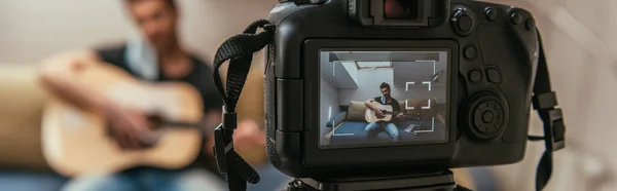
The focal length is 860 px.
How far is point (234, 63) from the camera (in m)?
0.424
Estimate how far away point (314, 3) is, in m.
0.416
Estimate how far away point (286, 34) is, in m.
0.405
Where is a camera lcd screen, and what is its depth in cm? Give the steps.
Position in the image: (383, 98)
Opposite edges: (320, 101), (447, 92)
Size in pixels = √((447 - 320)² + (101 - 92)²) = 127 px
Physical size ≈ 6.3 cm
Depth = focal length × physical size / size in pixels = 860 × 6.3 / 127 = 42.7 cm
